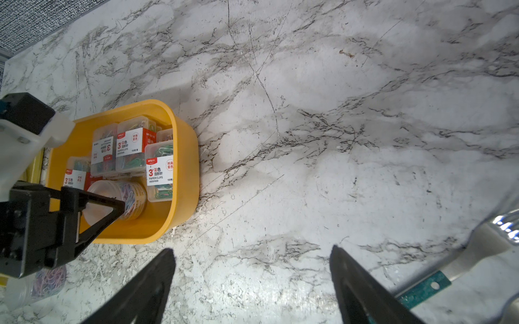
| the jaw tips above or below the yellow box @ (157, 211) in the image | Below. |
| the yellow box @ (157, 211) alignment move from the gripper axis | 0.149 meters to the left, then 0.108 meters down. |
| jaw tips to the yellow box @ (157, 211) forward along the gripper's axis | 0.154 meters. |
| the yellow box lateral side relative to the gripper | Left. |
